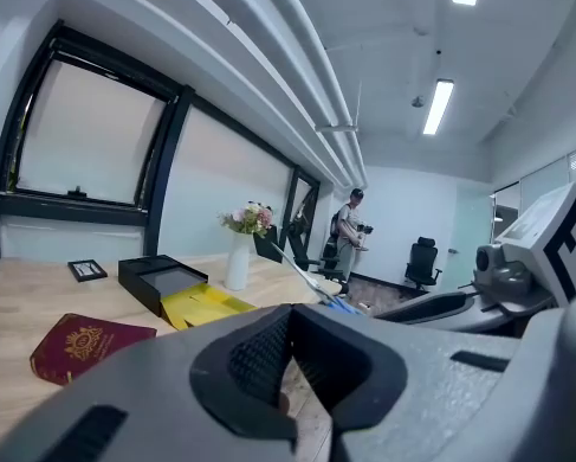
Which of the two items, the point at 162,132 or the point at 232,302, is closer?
the point at 232,302

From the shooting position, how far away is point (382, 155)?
3.601 meters

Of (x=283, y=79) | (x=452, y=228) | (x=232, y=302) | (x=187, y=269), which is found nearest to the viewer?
(x=232, y=302)

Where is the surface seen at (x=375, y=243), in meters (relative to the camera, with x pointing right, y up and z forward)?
(1.845, -0.279, 3.564)

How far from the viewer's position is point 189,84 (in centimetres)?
87.1

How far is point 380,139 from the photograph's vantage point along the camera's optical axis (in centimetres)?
362.5

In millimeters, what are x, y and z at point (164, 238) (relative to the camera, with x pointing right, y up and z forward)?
(-863, -64, 1116)

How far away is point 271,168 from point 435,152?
375.2cm

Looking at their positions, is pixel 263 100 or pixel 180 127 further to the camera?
pixel 263 100

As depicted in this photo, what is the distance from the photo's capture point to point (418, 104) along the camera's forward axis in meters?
1.793

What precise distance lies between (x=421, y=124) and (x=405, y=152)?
0.790 metres

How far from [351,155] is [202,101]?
6.743ft

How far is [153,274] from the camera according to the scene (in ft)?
1.671

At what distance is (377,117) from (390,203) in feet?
5.887

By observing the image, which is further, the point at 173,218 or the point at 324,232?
the point at 324,232

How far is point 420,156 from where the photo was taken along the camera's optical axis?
3228mm

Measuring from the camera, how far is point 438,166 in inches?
119.99

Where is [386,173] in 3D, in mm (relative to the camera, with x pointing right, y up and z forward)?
(2187, 1254, 3558)

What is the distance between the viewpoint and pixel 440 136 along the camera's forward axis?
8.866 feet

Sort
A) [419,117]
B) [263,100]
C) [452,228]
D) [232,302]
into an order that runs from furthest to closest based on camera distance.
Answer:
1. [452,228]
2. [419,117]
3. [263,100]
4. [232,302]

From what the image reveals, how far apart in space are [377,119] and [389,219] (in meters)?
2.113

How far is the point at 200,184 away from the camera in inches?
50.68

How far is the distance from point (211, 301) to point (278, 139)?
1.572 metres
